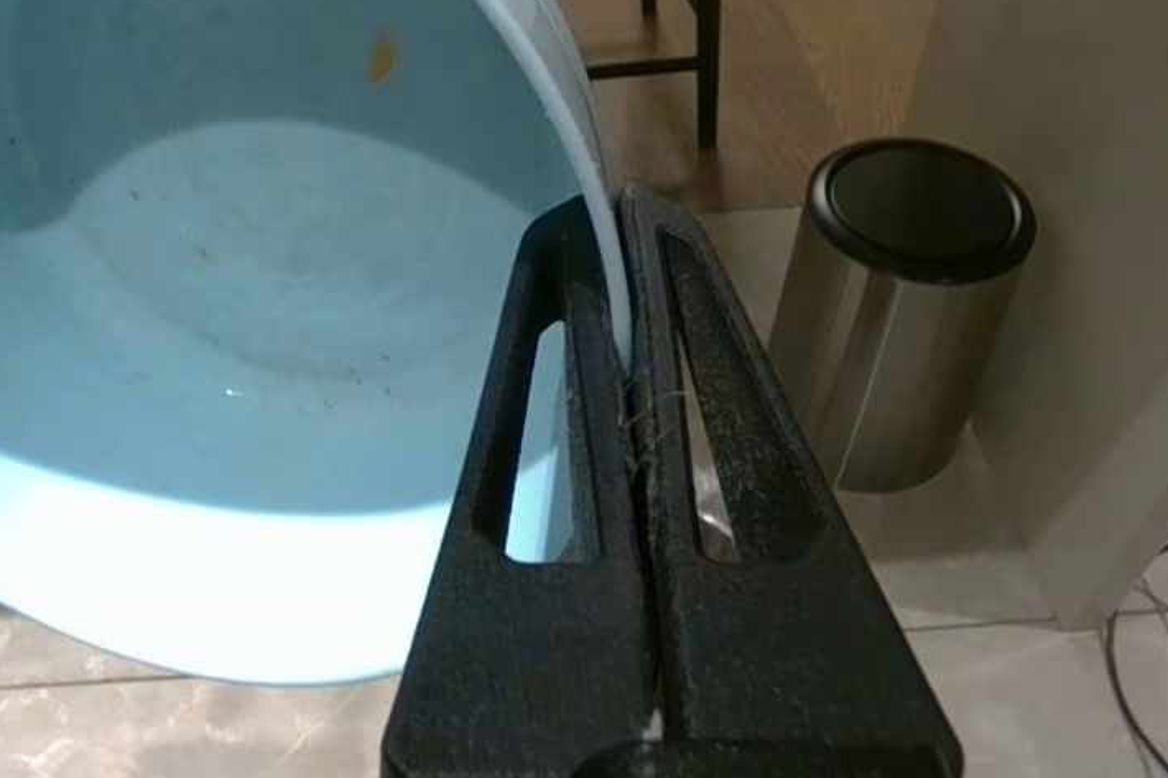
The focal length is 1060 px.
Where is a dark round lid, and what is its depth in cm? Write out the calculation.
Pixel: (920, 211)
Edges: (814, 178), (1031, 244)
Apparent size = sqrt((1031 - 814)**2 + (244 - 178)**2) = 227 px
Real size ~ 20.2 cm
Distance = focal length * real size / apparent size = 1060 * 20.2 / 227 = 94.3 cm
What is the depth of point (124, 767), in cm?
94.0
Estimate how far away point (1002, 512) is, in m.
1.097
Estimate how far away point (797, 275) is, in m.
1.058
